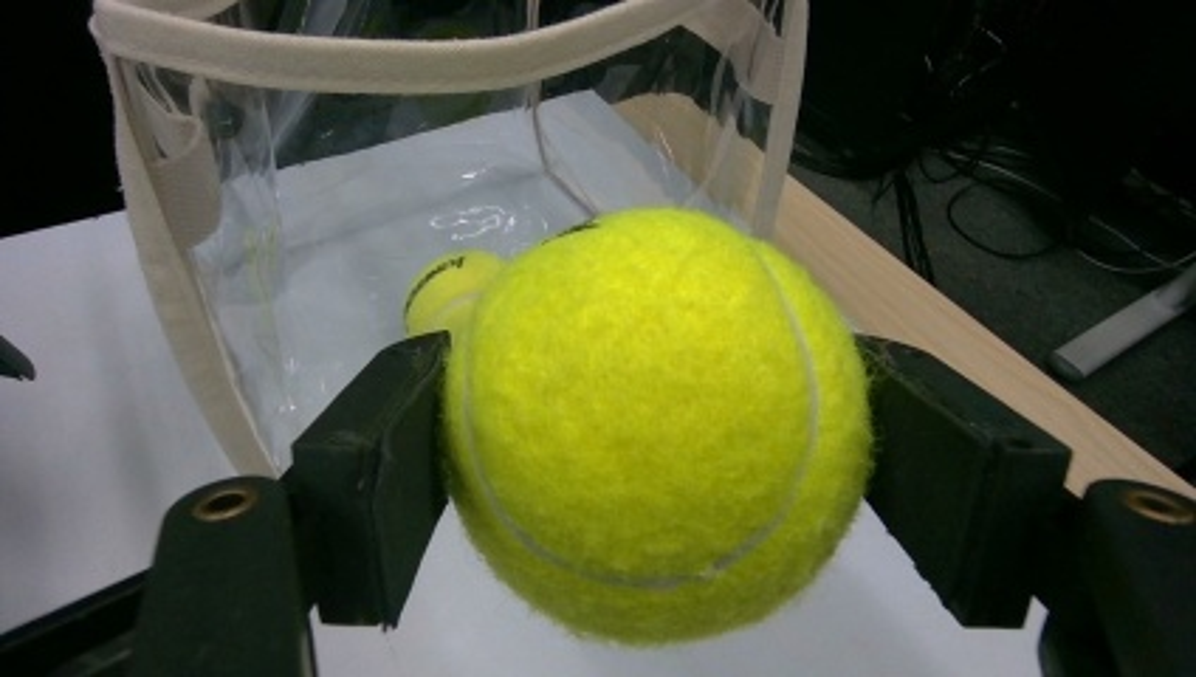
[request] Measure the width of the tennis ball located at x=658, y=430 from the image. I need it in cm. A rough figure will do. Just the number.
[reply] 5
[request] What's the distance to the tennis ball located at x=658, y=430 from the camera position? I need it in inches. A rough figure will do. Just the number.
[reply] 2
